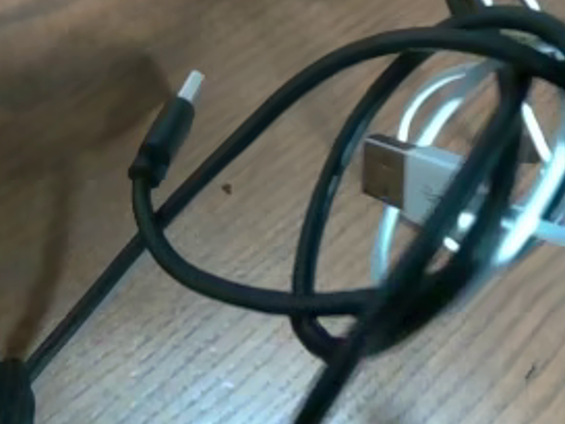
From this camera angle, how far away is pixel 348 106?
21.9cm

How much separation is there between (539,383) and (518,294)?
0.031 m

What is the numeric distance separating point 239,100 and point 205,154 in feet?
0.066

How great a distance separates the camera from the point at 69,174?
185mm

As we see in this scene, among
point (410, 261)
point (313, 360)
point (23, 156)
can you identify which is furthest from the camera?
point (313, 360)

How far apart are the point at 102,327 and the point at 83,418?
0.074 feet

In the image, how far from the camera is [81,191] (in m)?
0.186

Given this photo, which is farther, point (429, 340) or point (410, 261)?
point (429, 340)

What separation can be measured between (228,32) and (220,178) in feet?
0.152

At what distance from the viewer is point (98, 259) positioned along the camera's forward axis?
0.185 m

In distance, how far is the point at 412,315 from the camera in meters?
0.111

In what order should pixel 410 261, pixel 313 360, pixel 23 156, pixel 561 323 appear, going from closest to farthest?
pixel 410 261 < pixel 23 156 < pixel 313 360 < pixel 561 323

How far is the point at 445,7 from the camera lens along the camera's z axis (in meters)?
0.239

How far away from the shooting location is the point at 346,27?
22.3 centimetres

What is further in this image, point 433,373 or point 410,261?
point 433,373

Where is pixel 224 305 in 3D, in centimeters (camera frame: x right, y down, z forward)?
(-1.6, 2.6, 19.6)

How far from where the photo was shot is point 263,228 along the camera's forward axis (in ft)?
0.668

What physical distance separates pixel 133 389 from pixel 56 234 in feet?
0.149

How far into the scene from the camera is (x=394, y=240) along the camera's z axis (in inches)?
8.63

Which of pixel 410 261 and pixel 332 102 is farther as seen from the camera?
pixel 332 102

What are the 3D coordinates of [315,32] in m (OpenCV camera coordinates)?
(0.011, -0.060, 0.218)

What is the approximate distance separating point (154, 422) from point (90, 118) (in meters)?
0.084

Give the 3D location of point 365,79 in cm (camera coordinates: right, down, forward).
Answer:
(2.8, -4.5, 22.2)
